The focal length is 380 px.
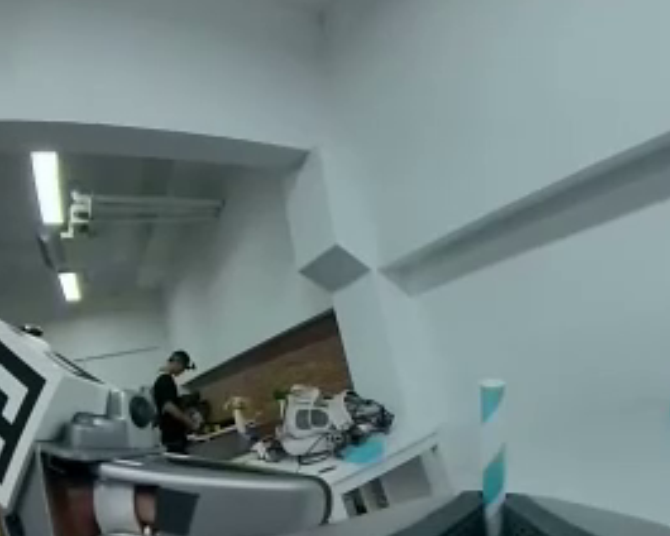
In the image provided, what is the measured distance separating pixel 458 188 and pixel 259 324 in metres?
2.105

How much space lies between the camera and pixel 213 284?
3902 millimetres

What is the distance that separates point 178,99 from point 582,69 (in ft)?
5.057

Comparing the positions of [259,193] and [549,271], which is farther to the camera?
[259,193]

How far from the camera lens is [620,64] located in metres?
0.845

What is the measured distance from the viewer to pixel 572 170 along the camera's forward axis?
3.213 feet

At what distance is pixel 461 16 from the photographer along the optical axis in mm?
1345

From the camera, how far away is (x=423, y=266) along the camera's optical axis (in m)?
1.695

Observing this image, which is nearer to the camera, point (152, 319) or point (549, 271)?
point (549, 271)

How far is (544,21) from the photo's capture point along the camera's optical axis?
41.45 inches

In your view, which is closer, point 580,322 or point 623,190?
point 623,190

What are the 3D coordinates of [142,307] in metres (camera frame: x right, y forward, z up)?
(-2.904, 5.999, -0.524)

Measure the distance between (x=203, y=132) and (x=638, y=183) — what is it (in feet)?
5.428

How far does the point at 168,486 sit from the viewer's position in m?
0.142

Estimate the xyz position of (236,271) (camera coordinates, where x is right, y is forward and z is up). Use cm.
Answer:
(-81.5, 336.9, -2.6)

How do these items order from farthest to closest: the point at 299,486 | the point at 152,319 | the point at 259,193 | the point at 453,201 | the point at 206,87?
the point at 152,319, the point at 259,193, the point at 206,87, the point at 453,201, the point at 299,486

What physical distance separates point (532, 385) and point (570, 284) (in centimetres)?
42.2

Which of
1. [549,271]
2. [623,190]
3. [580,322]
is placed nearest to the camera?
[623,190]

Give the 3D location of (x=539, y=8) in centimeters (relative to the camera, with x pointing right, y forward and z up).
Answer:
(60.7, 106.7, 92.3)

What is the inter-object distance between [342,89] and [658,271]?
5.575 ft

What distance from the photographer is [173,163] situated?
11.540 ft

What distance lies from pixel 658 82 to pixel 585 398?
1.058 meters

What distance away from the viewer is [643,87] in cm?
79.1
